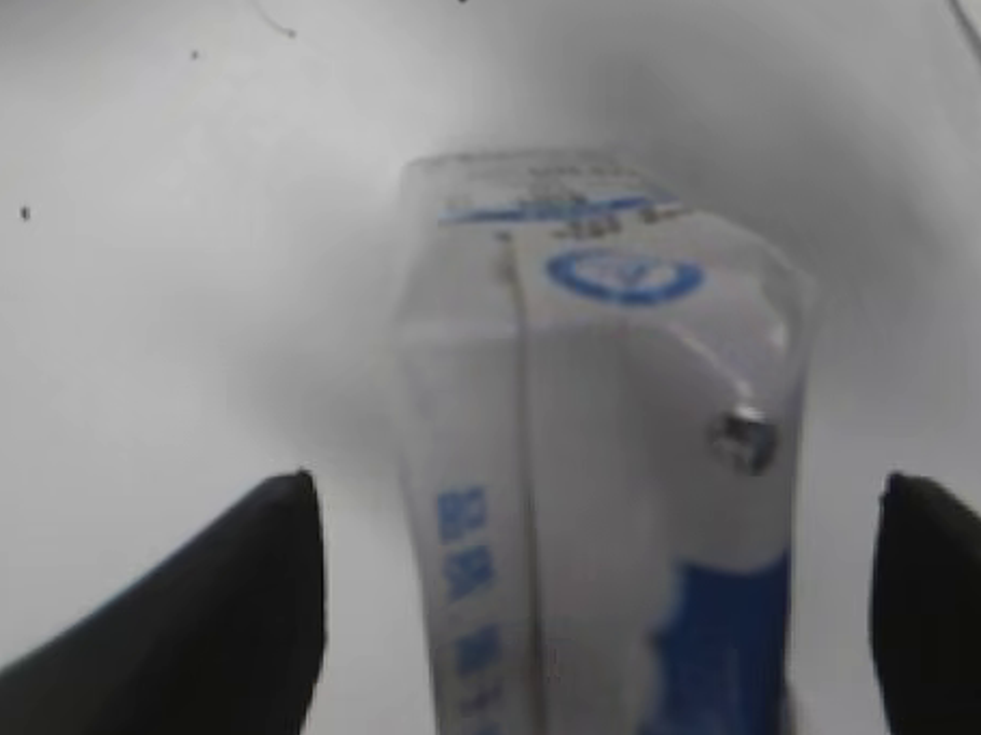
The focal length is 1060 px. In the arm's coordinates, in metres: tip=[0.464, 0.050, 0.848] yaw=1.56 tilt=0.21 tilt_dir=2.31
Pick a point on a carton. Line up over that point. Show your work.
Carton: pixel (611, 434)
Spot straight below the gripper: (601, 559)
Error right in the image: about -0.003 m
Error up in the image: about 0.026 m
Image right, in the arm's axes = (cos(yaw), sin(yaw)) = (cos(1.56), sin(1.56)) = (0.011, 1.000)
Image up, in the arm's axes = (-sin(yaw), cos(yaw)) = (-1.000, 0.011)
Move = error right * image right + error up * image up = -0.003 * (0.011, 1.000) + 0.026 * (-1.000, 0.011) = (-0.026, -0.003) m
New position = tip + move = (0.464, 0.050) + (-0.026, -0.003) = (0.438, 0.047) m
Length of the move = sqrt((-0.026)^2 + (-0.003)^2) = 0.026 m
Lined up to begin with (within 0.02 m)? 0.026 >= 0.02, so no
